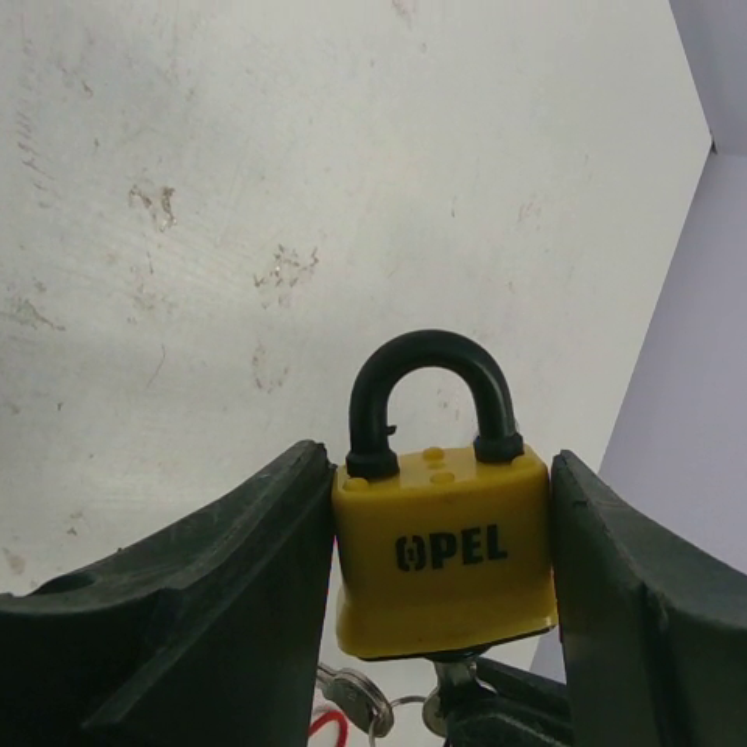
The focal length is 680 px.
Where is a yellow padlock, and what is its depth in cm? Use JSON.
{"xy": [441, 509], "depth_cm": 12.7}
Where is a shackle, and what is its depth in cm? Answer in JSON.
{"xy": [431, 349], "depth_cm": 13.4}
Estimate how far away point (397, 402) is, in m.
0.404
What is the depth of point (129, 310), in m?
0.250
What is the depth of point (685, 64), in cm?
63.1
